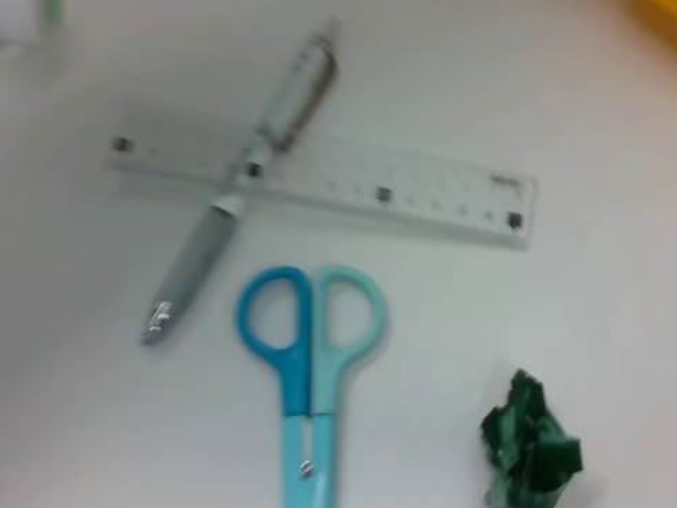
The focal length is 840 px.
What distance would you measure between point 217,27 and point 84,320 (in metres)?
0.13

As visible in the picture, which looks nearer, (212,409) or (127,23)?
(212,409)

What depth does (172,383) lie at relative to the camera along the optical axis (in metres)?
0.30

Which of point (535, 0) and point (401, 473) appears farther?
point (535, 0)

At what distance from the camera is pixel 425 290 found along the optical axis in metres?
0.31

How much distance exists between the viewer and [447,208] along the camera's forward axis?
0.31 metres

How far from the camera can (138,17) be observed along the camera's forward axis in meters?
0.36

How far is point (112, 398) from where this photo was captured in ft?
0.97

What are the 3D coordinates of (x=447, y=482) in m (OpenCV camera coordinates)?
(0.037, 0.077, 0.283)

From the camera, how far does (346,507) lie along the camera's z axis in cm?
28.2

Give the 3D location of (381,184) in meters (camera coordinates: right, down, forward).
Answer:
(0.016, -0.026, 0.318)

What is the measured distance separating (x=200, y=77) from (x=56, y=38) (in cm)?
6.4

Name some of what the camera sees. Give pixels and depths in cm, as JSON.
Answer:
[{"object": "scissors", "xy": [310, 387], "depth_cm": 28.9}, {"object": "pen", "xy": [246, 176], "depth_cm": 31.5}, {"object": "plastic scrap", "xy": [526, 484], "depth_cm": 25.8}, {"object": "ruler", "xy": [330, 189], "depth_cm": 31.7}]

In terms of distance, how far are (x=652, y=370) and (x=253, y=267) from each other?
146mm

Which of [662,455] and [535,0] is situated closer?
[662,455]

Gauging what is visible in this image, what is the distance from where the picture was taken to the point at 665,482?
28.0 cm

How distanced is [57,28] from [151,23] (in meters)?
0.04

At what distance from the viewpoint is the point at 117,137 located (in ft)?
1.04
